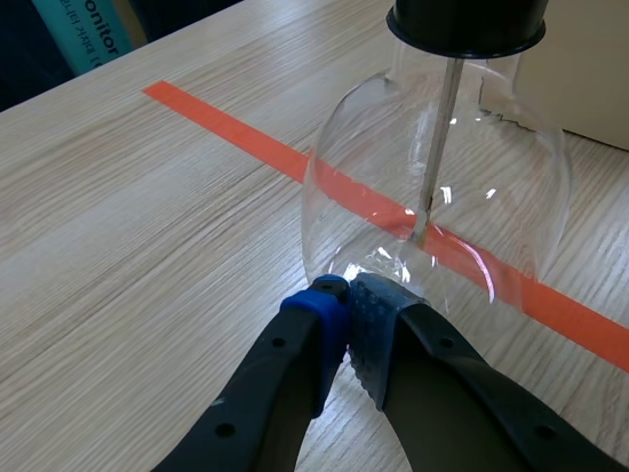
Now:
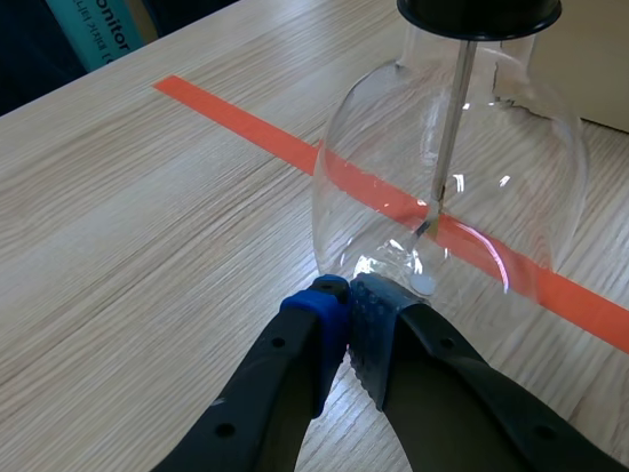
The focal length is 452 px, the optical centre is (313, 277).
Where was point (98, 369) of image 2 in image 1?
[85, 377]
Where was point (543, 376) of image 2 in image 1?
[529, 383]
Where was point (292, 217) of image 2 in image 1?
[281, 225]
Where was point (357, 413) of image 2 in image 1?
[345, 421]
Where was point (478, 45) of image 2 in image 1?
[465, 61]
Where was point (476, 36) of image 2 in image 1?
[463, 53]
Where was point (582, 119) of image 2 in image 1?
[565, 131]
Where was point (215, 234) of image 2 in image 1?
[204, 241]
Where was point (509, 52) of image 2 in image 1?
[495, 68]
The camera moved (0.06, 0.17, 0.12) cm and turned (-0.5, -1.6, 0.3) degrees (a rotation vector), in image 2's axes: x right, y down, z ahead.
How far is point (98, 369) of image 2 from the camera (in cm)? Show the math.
Same point in image 1: (85, 377)
Lens distortion: small
Corrected for the turn = (85, 377) rotated by (0.5, 1.6, -0.3) degrees = (102, 373)
Disparity in x = 102 - 98 = 4 px, too small to triangulate
Estimated depth ≈ 19.2 cm
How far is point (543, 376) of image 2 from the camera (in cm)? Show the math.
Same point in image 1: (529, 383)
Lens distortion: small
Corrected for the turn = (529, 383) rotated by (0.5, 1.6, -0.3) degrees = (545, 379)
Disparity in y = 379 - 376 = 3 px, too small to triangulate
Estimated depth ≈ 17.1 cm
